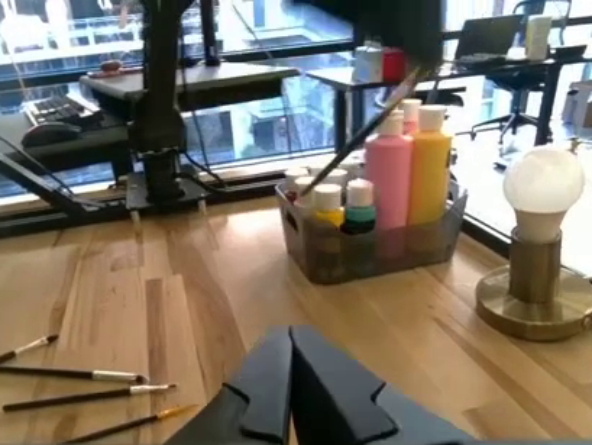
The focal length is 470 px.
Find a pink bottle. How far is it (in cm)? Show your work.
Position in the image: (388, 150)
Edge pixels: (388, 116), (388, 228)
Apparent size = 228 - 116 = 112 px
True size ≈ 11.9 cm
Depth = focal length · true size / apparent size = 470 · 11.9 / 112 = 49.9 cm
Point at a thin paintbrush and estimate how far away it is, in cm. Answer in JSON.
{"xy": [47, 339], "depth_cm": 46.4}
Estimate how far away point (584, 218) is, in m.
2.47
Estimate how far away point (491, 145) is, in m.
3.48
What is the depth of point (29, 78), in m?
3.26
